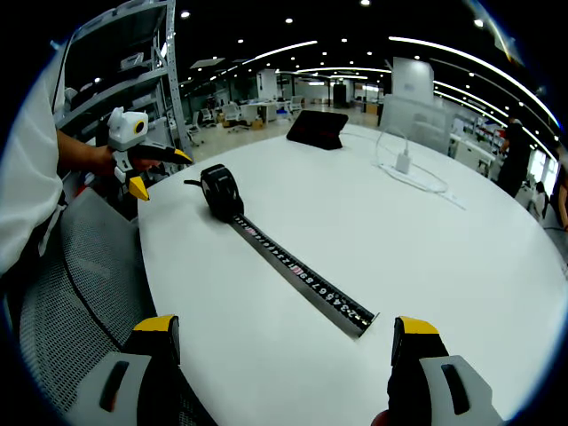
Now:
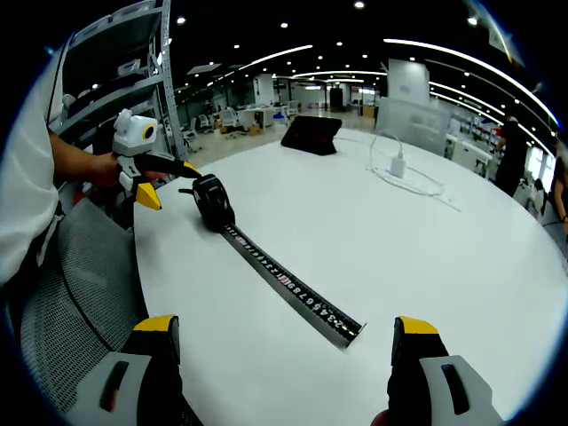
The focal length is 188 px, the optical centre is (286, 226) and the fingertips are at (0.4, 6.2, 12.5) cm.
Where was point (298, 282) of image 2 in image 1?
[311, 272]
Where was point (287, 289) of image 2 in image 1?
[300, 279]
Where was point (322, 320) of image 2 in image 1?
[336, 310]
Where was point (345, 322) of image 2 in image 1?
[358, 311]
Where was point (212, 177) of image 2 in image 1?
[221, 167]
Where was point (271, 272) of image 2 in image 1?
[282, 262]
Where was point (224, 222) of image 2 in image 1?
[232, 212]
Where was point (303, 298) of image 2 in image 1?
[315, 288]
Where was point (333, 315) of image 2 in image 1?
[346, 305]
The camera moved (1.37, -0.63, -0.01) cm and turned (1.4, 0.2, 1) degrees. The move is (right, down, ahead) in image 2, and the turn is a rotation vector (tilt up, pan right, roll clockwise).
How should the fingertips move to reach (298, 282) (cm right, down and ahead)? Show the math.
In image 1: (311, 272)
Lens distortion: small
Corrected for the turn = (311, 272) rotated by (-1.4, -0.2, -1) degrees = (311, 276)
Shift in x = 311 − 298 = 13 px
Pixels from centre = 311 − 286 = 25 px
Depth = (focal length × move right − pixels from centre × move ahead) ÷ shift = (188 × 1.37 − 25 × (-0.01)) ÷ 13 = (257.56 − (-0.25)) ÷ 13 = 257.81 ÷ 13 = 19.8 cm
Right of the camera ≈ 1.3 cm
Down from the camera ≈ 6.1 cm
From the fingertips = (right, down, depth) − fingertips = (1.3, 6.1, 19.8) − (0.4, 6.2, 12.5) = (0.9, -0.1, 7.3) cm
Between the fingers? no
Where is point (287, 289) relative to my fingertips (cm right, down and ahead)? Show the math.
In image 1: (300, 279)
Lens distortion: small
Corrected for the turn = (300, 279) rotated by (-1.4, -0.2, -1) degrees = (300, 284)
Shift in x = 300 − 287 = 13 px
Pixels from centre = 300 − 286 = 14 px
Depth = (focal length × move right − pixels from centre × move ahead) ÷ shift = (188 × 1.37 − 14 × (-0.01)) ÷ 13 = (257.56 − (-0.14)) ÷ 13 = 257.7 ÷ 13 = 19.8 cm
Right of the camera ≈ 0.1 cm
Down from the camera ≈ 6.9 cm
From the fingertips = (right, down, depth) − fingertips = (0.1, 6.9, 19.8) − (0.4, 6.2, 12.5) = (-0.3, 0.7, 7.3) cm
Between the fingers? no
